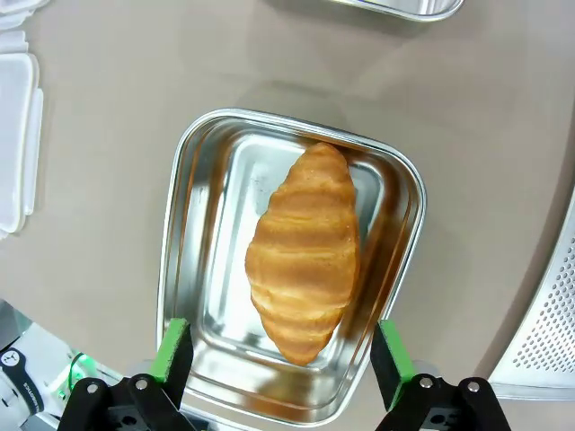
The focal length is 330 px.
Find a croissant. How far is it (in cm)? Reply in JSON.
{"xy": [303, 250], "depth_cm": 17.5}
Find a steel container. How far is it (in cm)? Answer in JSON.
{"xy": [180, 269], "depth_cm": 19.2}
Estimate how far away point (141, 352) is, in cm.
27.9
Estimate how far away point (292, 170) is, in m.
0.186
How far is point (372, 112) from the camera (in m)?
0.188
